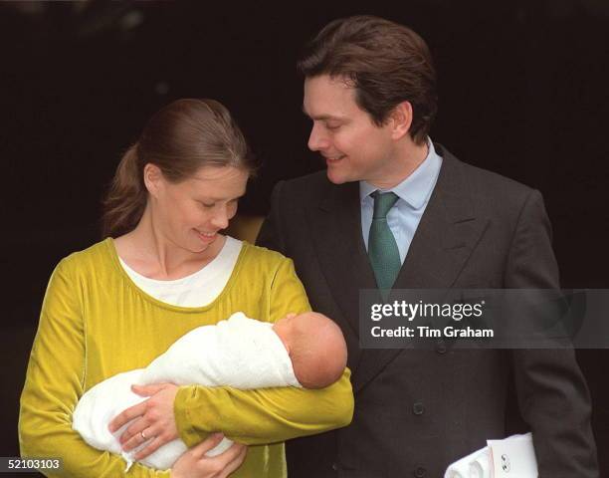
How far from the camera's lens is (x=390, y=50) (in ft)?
20.9

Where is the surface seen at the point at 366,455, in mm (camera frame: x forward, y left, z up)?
(6270, -168, -584)

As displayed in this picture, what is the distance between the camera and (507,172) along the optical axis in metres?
14.6

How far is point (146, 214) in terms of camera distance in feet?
20.3

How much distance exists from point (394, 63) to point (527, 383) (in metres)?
0.97

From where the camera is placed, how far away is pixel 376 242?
639 cm

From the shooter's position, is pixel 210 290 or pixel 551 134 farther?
pixel 551 134

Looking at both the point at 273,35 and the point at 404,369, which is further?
the point at 273,35

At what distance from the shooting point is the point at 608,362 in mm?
13141

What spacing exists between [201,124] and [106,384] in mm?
701

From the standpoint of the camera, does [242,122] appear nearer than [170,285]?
No

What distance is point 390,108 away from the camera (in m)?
6.39

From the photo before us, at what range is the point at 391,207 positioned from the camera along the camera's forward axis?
6.41 m

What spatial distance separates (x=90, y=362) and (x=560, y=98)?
876 cm

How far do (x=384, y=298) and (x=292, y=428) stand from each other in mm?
773

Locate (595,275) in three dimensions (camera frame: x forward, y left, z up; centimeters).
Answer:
(1524, -191, -24)

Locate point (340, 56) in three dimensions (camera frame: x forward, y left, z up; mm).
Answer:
(6297, -98, 495)

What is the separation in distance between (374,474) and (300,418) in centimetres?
68

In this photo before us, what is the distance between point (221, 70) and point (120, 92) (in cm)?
83

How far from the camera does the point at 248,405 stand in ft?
18.4

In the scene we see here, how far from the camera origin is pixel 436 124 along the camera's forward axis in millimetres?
15562
